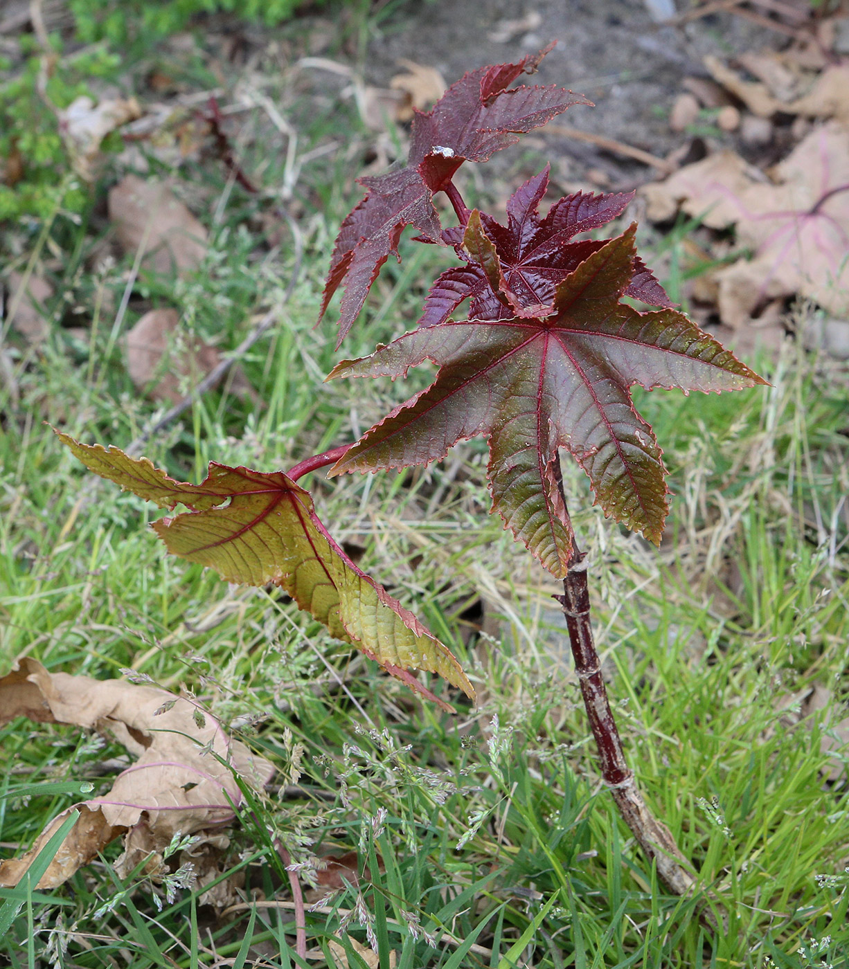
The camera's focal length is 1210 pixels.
Compare the depth of the reddish-purple palmate leaf at x=550, y=390 and the dried fallen leaf at x=156, y=225; which is closer to the camera? Tell me briefly.
=> The reddish-purple palmate leaf.
In the actual world, the yellow-green lobed leaf at x=278, y=554 is how far from the dead stick at x=611, y=145 in centimetres? Tell me briefly.
=> Roughly 64.3 centimetres.
Before the grasp: does the reddish-purple palmate leaf at x=550, y=390 fit within a 40 centimetres grip aperture?
=> yes
Compute the real length of the yellow-green lobed leaf at x=278, y=554. [centimetres] Tell me briefly.
=> 20.8 centimetres.
I want the one farther from the camera, the yellow-green lobed leaf at x=278, y=554 or the dead stick at x=611, y=145. Tell me briefly.
=> I'd go with the dead stick.
How wide must the gripper open to fit around the dried fallen leaf at x=156, y=225 in centimetres? Tell me briefly.
=> Somewhere near 5.8 centimetres.
the dead stick at x=611, y=145 how wide
[centimetres] Tell me briefly.
=> About 1.1 centimetres across.
